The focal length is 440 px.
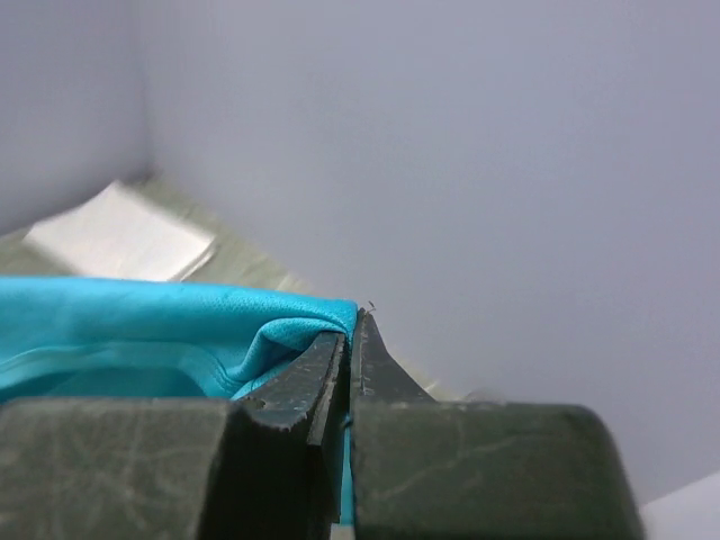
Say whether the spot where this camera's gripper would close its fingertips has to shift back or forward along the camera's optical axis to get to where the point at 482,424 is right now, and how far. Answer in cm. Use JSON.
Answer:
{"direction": "back", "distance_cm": 11.6}

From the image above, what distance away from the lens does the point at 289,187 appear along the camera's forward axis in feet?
2.630

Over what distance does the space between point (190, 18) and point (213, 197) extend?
13.94 inches

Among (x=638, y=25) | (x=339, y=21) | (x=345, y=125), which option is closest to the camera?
(x=638, y=25)

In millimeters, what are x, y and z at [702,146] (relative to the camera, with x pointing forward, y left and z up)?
(419, -320, 116)

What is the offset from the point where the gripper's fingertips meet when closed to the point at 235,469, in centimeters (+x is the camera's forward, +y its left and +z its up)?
(-11.4, 0.5, 0.2)

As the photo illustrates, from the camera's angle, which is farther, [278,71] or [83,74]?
[83,74]

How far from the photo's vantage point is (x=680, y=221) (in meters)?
0.459

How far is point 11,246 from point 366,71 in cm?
72.4

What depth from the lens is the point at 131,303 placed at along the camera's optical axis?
5.83 inches

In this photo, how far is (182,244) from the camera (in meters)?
0.878

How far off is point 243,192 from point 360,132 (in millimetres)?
346

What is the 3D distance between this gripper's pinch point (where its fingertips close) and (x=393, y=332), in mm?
687

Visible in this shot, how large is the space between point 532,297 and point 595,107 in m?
0.260

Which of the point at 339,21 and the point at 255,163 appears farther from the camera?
the point at 255,163

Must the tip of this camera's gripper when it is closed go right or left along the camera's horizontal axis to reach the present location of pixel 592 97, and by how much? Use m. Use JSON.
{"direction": "right", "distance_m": 0.236}

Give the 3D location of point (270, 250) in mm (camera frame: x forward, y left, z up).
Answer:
(933, 207, 37)

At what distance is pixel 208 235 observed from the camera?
914 mm

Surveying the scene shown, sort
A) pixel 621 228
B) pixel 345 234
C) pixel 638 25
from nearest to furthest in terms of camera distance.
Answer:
pixel 638 25 < pixel 621 228 < pixel 345 234

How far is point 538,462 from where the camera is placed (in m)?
0.031

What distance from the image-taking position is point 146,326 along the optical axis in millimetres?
148

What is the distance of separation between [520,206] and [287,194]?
1.415 ft

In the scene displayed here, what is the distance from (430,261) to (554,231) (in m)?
0.200

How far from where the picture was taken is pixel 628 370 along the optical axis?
1.899ft

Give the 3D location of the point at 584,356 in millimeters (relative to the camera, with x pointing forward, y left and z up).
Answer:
(608, -298, -122)

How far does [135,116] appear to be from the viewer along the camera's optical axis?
0.942 metres

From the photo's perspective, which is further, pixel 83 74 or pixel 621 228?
pixel 83 74
